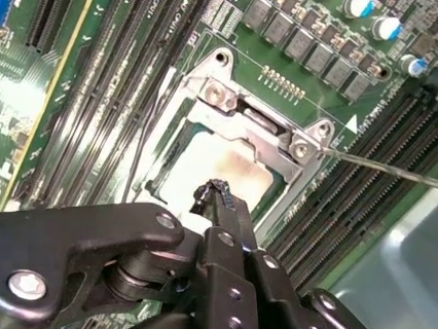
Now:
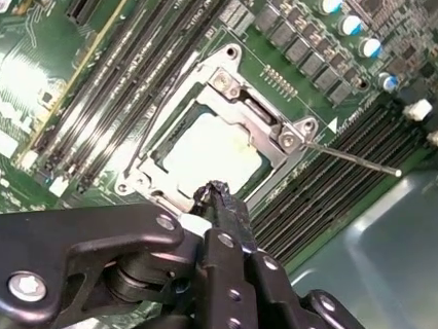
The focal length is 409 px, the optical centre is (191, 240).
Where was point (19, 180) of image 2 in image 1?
hidden
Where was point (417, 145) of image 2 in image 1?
out of view
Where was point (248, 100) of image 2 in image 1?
[247, 110]
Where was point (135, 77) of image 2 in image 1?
[114, 102]
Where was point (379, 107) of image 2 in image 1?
[407, 97]
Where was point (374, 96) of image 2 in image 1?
[399, 84]
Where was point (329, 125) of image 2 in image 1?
[347, 125]
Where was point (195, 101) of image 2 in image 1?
[187, 120]
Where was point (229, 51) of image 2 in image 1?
[219, 57]
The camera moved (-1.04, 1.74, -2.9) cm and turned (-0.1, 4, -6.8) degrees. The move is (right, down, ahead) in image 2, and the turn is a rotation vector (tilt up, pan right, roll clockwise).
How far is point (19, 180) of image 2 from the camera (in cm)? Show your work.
In image 1: hidden, so can't triangulate
Estimated depth ~ 24.0 cm
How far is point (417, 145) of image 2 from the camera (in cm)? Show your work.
In image 1: out of view, so can't triangulate
Estimated depth ~ 22.1 cm
